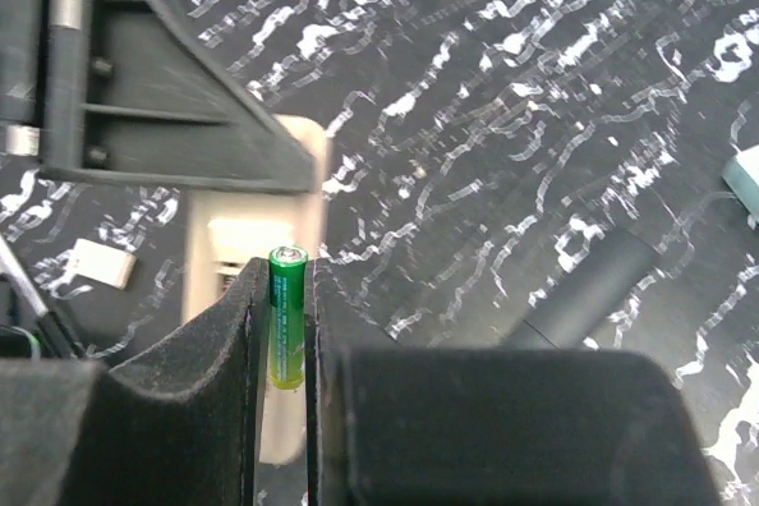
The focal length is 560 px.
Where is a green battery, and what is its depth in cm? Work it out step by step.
Position in the image: (286, 260)
Endpoints: (288, 245), (288, 389)
Size in pixels = 389 - 245 = 144 px
Physical size ≈ 4.0 cm
Distance = focal length · physical size / size in pixels = 560 · 4.0 / 144 = 15.6 cm
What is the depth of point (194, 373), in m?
0.072
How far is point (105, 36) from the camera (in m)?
0.186
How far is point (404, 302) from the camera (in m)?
0.415
